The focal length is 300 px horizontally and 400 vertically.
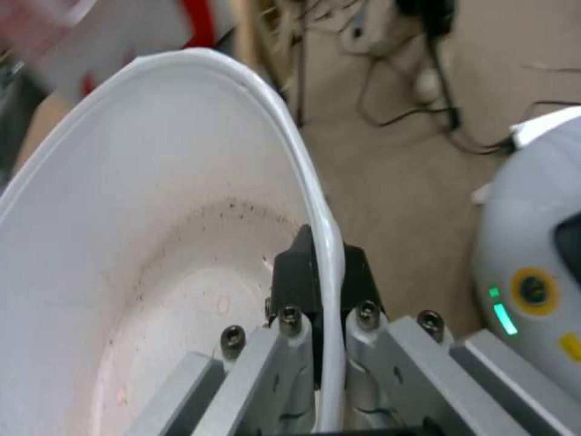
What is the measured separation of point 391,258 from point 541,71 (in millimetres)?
795

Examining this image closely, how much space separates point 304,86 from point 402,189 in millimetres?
767

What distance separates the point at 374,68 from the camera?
1486mm

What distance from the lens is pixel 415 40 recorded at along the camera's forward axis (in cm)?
144.8

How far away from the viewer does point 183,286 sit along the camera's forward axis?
0.23 meters

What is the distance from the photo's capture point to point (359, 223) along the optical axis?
3.871 ft

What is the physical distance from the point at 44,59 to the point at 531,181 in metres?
1.07

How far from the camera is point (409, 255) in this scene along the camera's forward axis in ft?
3.44

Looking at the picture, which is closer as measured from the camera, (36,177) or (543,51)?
(36,177)

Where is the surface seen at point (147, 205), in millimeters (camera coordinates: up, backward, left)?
(8, -240, 118)

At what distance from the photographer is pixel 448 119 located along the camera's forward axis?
1198 millimetres

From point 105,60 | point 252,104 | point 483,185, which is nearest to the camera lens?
point 252,104

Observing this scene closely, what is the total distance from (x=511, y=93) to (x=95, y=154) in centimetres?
139.0

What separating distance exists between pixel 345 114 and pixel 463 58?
53.9 centimetres

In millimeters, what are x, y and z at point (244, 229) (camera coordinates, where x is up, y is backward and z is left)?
(-7, -223, 35)

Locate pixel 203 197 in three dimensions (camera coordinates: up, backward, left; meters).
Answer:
(0.013, -0.238, 0.071)

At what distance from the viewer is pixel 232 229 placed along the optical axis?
0.23 metres

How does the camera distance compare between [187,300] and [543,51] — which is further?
[543,51]

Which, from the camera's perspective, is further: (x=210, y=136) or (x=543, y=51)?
(x=543, y=51)

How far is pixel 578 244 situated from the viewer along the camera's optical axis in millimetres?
636

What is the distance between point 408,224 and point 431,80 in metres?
0.51

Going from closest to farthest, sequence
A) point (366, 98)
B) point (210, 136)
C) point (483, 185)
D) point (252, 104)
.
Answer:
point (252, 104), point (210, 136), point (483, 185), point (366, 98)

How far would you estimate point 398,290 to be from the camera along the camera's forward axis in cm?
102.3
